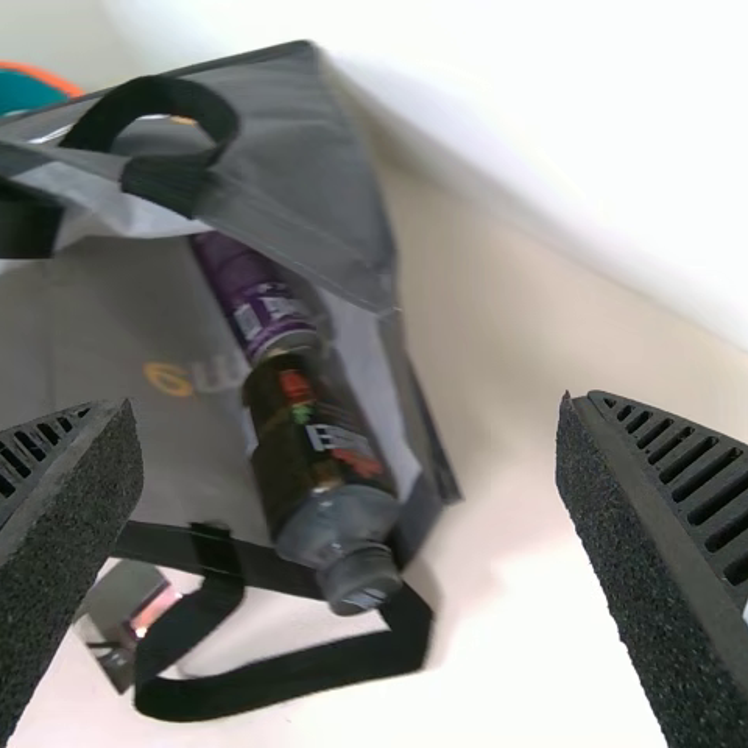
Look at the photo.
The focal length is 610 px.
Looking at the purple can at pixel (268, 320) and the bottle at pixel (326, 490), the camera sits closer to the bottle.
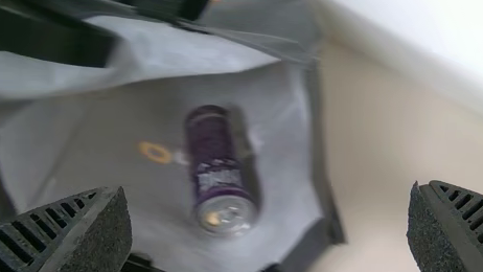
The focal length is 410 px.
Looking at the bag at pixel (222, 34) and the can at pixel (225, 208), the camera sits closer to the bag.
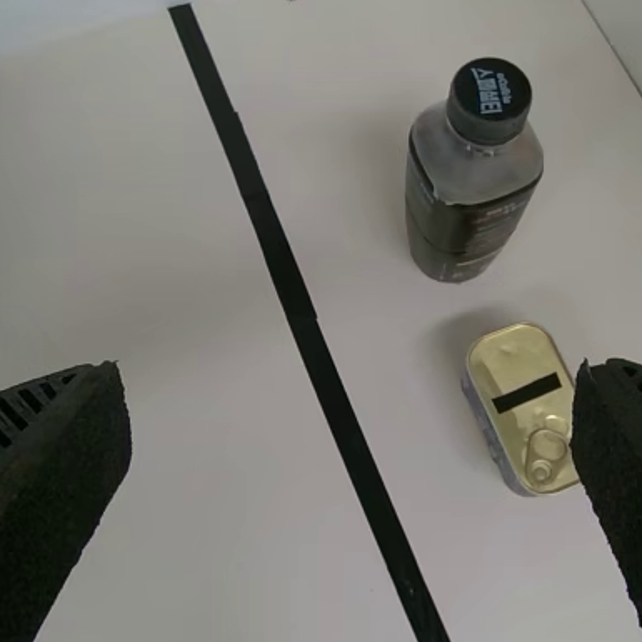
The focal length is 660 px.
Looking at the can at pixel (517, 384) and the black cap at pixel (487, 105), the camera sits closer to the black cap.
